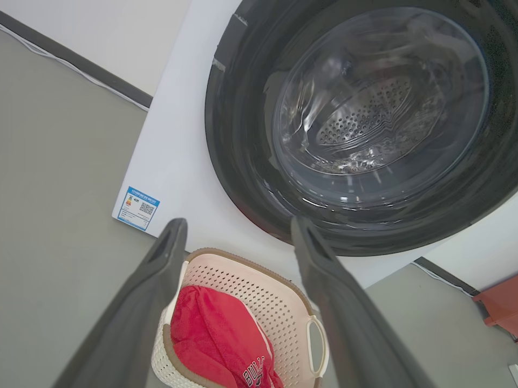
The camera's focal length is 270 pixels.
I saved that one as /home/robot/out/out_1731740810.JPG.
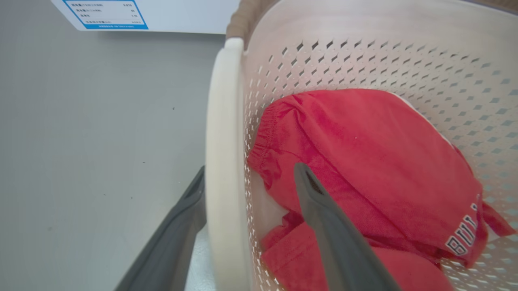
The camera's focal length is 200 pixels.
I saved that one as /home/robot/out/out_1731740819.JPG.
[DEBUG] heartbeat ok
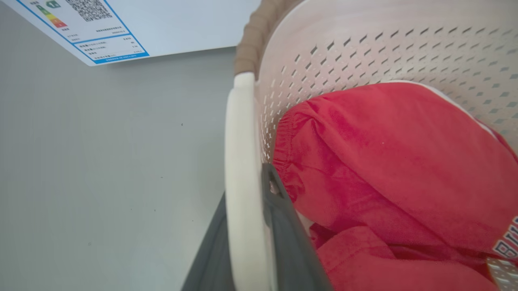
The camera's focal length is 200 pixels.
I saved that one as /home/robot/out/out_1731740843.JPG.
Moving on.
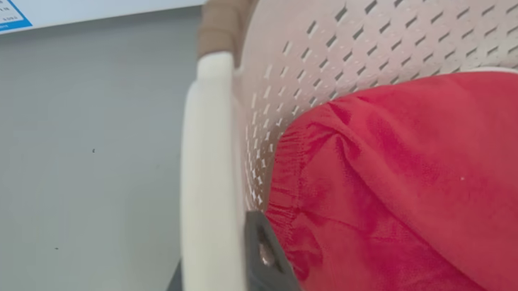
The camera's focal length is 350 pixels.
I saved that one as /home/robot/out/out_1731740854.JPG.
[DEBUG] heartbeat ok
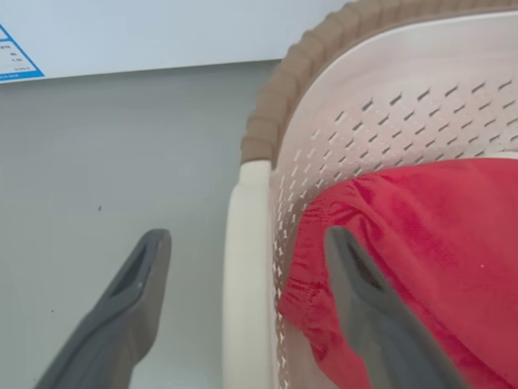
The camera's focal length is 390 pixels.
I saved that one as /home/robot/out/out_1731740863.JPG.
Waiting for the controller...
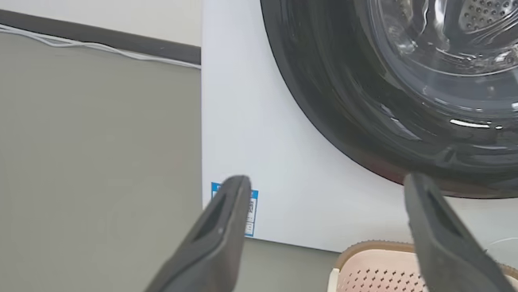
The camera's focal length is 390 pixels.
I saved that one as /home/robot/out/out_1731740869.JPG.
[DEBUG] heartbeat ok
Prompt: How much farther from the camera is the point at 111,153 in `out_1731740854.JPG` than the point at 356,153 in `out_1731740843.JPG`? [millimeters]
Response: 30 mm

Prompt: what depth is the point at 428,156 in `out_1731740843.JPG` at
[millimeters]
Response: 174 mm

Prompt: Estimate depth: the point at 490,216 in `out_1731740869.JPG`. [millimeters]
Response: 512 mm

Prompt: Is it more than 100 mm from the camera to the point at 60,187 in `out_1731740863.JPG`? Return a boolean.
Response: true

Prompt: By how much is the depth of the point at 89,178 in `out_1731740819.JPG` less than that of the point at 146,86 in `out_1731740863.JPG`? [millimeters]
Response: 56 mm

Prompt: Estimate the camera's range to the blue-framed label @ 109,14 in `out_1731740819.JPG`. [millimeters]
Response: 191 mm

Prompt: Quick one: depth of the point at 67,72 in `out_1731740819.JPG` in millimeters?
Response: 225 mm

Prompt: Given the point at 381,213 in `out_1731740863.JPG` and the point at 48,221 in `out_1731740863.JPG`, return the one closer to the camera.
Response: the point at 381,213 in `out_1731740863.JPG`

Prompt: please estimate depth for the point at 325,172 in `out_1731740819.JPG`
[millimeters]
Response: 174 mm

